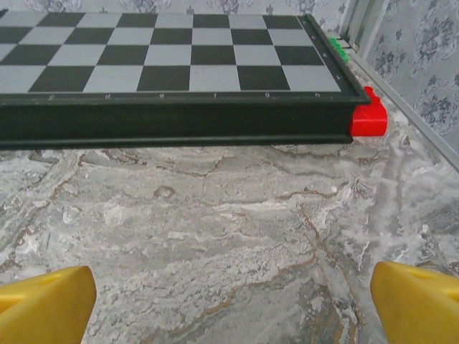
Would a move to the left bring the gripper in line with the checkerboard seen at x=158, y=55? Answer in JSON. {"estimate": true}
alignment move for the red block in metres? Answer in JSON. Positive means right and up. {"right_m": 0.118, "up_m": 0.009}
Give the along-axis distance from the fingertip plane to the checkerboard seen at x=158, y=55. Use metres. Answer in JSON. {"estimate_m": 0.202}
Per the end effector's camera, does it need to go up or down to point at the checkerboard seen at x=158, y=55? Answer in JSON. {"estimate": "up"}
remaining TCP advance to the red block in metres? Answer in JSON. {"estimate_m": 0.165}
